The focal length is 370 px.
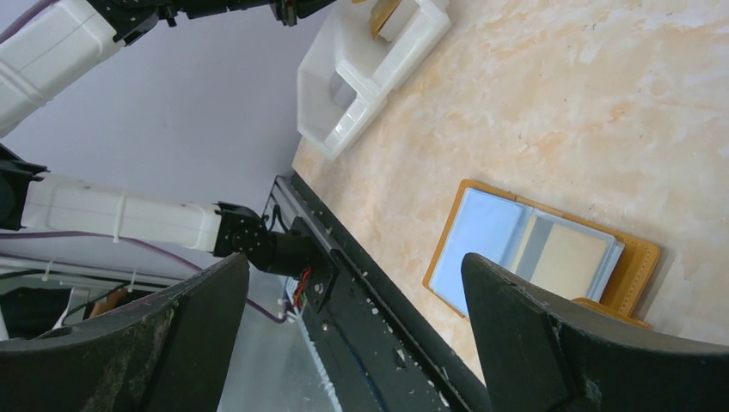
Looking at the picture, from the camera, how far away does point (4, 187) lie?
0.36 metres

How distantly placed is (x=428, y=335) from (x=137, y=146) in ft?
2.13

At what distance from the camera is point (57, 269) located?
70.5 centimetres

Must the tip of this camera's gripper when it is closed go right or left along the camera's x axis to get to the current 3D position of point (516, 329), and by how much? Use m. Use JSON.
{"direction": "right", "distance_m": 0.044}

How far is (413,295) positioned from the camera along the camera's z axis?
1.169 feet

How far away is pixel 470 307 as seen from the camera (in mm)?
137

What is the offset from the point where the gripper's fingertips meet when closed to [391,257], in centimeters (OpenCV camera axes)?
(3.3, 3.3, 25.2)

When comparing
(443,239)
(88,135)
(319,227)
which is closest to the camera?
(443,239)

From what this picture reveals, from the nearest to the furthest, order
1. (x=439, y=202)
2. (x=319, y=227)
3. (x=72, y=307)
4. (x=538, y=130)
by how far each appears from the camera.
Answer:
(x=538, y=130) < (x=439, y=202) < (x=319, y=227) < (x=72, y=307)

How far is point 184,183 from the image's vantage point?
754 mm

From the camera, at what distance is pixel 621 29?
0.24 metres

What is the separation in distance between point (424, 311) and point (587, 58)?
0.783 ft

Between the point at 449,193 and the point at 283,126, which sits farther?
the point at 283,126

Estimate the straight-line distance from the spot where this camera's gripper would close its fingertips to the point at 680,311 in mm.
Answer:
169

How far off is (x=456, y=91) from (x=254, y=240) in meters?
0.31

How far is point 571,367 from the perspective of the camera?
0.07m

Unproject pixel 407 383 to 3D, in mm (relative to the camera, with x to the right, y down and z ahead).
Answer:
(38, 158, 335)

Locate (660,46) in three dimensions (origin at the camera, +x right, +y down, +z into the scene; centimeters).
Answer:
(17.8, -9.8, 22.1)

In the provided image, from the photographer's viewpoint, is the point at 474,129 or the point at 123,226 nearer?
the point at 474,129

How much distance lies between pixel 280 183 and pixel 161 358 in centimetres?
72.3

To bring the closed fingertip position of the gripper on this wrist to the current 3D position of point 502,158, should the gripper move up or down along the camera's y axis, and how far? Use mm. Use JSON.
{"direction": "up", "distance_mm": 62}

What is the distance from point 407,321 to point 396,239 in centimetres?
8.6

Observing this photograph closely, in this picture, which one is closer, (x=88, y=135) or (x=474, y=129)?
(x=474, y=129)

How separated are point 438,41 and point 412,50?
33mm

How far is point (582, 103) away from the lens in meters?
0.26

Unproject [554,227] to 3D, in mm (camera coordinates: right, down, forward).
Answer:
(122, 12, 239)

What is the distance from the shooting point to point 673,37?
21.7cm
